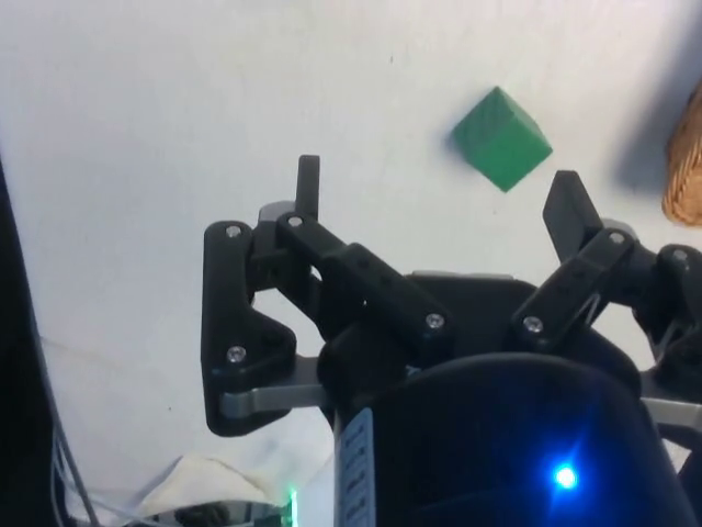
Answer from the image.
(1) Between the basket at (686, 166) and point (422, 82), what's the distance? (Unit: inches)
Solution: ~8.4 inches.
(2) Between point (57, 77) and the green cube at (502, 139), what's the distance? (Unit: inches)
Solution: ~13.1 inches.
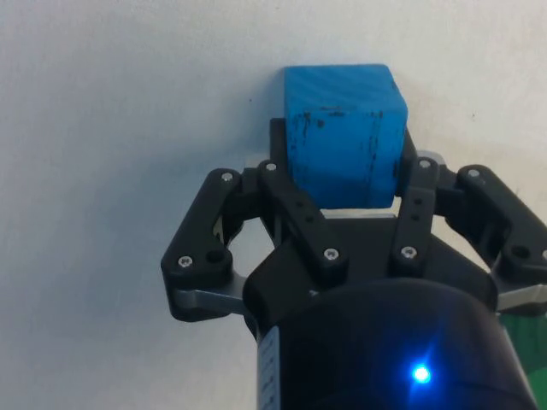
(3) Between point (273, 95) and point (435, 63), what's the distance? (Unit: inches)
Solution: ~3.1 inches.
(4) Between point (206, 288) and point (347, 29), what's the distance? (Unit: inches)
Solution: ~5.8 inches.
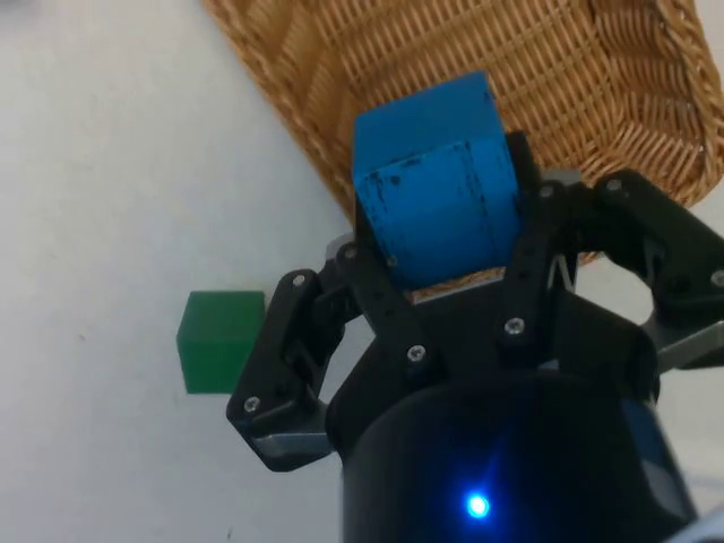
(5) Between point (635, 86) and point (32, 455), what's the distance? (Unit: inches)
Solution: ~20.2 inches.
(6) Between point (692, 438) and point (691, 462), what's the distance? (Unit: inches)
Solution: ~1.2 inches.
